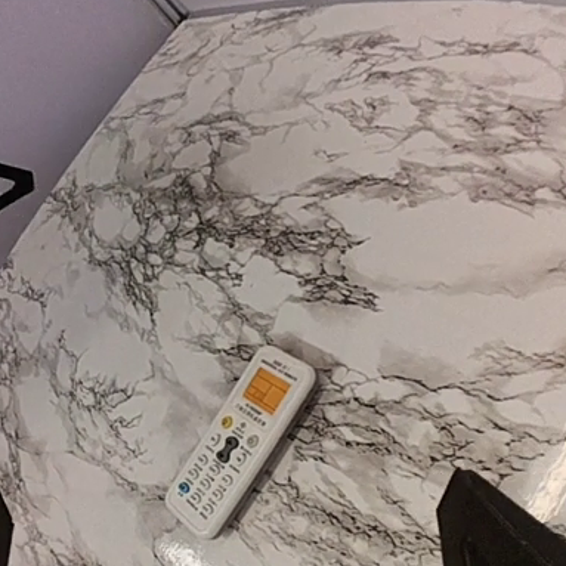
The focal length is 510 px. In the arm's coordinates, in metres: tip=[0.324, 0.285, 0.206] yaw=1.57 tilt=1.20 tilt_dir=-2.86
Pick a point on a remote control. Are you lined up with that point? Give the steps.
Remote control: at (251, 423)
Going straight down, the gripper lands at: (440, 538)
Gap right in the picture ≈ -0.101 m
Gap up in the picture ≈ 0.087 m
Picture right, in the arm's axes = (cos(yaw), sin(yaw)) = (cos(1.57), sin(1.57)) = (0.001, 1.000)
Picture up, in the arm's axes = (-sin(yaw), cos(yaw)) = (-1.000, 0.001)
Move = gap right × picture right + gap up × picture up = -0.101 × (0.001, 1.000) + 0.087 × (-1.000, 0.001) = (-0.087, -0.101) m
Target = tip + move = (0.324, 0.285) + (-0.087, -0.101) = (0.237, 0.184) m
Length of the move = √((-0.087)² + (-0.101)²) = 0.133 m
Lined up (within 0.02 m)? 0.133 ≥ 0.02, so no
